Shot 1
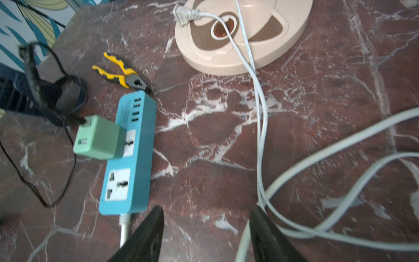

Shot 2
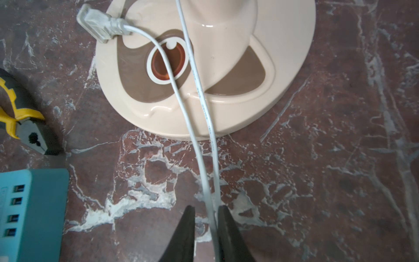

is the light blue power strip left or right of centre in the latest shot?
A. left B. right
A
